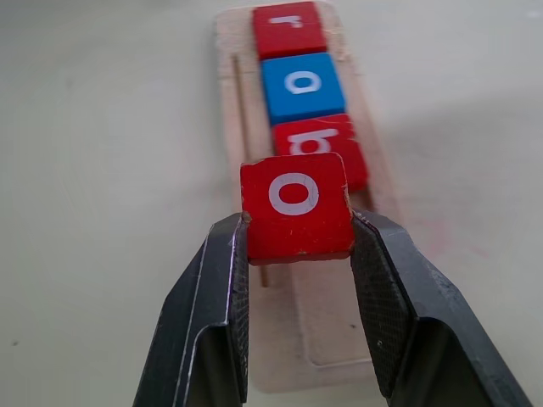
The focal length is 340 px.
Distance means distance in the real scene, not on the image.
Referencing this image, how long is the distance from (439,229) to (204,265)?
0.092 m

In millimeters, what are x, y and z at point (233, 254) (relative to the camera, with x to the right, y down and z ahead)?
(-7, 12, 75)

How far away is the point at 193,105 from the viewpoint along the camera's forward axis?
151mm

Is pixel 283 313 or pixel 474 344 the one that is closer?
pixel 474 344

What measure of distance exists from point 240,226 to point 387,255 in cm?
3.8

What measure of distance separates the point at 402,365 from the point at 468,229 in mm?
79

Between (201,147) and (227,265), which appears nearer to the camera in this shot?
(227,265)

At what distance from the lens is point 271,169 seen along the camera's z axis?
10.1cm

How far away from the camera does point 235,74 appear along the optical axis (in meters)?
0.152

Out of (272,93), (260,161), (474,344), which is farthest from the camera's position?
(272,93)

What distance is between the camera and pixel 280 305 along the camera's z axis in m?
0.112

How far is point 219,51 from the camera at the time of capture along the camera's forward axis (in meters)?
0.158

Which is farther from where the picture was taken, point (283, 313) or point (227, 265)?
point (283, 313)

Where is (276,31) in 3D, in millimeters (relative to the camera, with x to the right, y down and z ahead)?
(4, -80, 155)

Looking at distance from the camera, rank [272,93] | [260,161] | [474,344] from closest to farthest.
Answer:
[474,344]
[260,161]
[272,93]

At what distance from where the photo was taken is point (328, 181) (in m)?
0.098

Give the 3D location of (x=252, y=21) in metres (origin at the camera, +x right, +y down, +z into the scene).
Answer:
(-0.007, -0.091, 0.166)

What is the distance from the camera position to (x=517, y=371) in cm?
10.3

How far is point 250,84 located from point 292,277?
0.087 meters

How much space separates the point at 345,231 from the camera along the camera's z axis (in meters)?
0.092

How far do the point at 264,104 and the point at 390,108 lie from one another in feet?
0.181

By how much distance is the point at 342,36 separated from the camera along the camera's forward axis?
0.527ft

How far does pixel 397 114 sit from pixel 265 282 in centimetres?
9.2
